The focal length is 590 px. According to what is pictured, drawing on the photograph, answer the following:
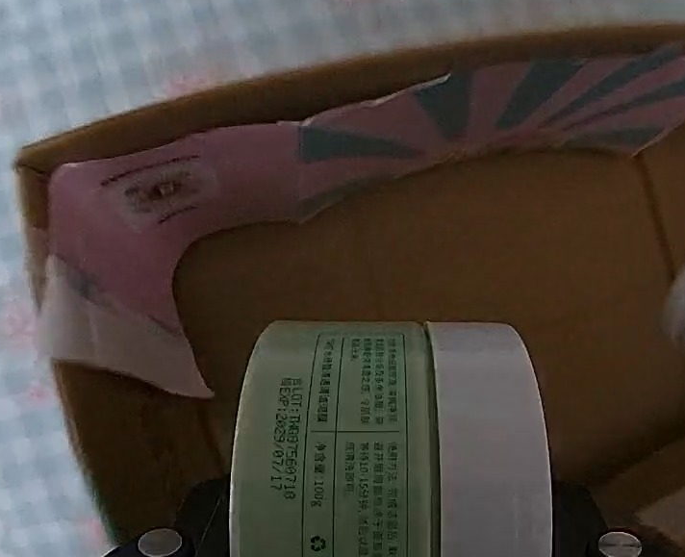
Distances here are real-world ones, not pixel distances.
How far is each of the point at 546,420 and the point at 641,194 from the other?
0.349ft

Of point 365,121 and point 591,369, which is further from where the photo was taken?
point 591,369

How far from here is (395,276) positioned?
0.22 metres

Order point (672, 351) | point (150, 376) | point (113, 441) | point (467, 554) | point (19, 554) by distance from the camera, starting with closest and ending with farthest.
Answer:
point (467, 554)
point (113, 441)
point (150, 376)
point (19, 554)
point (672, 351)

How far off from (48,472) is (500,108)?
208 millimetres

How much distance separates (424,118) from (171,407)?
110 mm

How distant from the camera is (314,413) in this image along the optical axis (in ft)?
0.25

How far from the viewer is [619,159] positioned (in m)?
0.23

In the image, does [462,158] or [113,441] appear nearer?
[113,441]

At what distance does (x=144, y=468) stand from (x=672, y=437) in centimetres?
21.5

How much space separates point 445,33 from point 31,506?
25.7 centimetres

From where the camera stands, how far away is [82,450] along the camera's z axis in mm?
113

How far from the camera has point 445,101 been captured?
0.488 feet

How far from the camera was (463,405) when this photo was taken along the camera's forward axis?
76 millimetres

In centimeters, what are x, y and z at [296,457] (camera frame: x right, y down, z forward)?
(-0.6, 2.2, 7.1)

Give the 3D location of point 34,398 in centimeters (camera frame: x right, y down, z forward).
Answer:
(-12.0, 4.5, 20.4)

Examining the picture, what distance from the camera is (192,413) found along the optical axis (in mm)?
185

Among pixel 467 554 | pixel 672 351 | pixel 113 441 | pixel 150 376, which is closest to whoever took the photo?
pixel 467 554

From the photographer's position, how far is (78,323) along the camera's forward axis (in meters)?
0.12

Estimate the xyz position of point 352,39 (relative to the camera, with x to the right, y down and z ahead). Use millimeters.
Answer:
(3, -96, 226)

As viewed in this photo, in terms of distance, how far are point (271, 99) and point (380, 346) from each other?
69 millimetres

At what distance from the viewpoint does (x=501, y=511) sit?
6.7cm

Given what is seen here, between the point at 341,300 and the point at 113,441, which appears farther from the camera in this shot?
the point at 341,300
